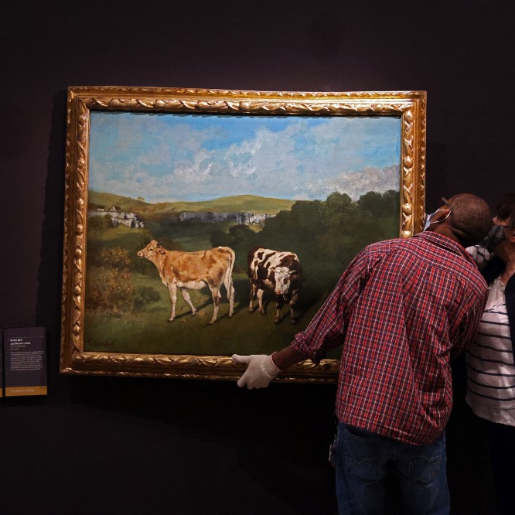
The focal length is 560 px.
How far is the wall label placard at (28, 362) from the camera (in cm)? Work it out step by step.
Opposite edges: (23, 327), (25, 396)
True size ≈ 29.3 cm
Size in the image = √((25 − 23)² + (396 − 327)²) = 69 px
Depth = focal length × true size / size in the image = 560 × 29.3 / 69 = 237.8 cm
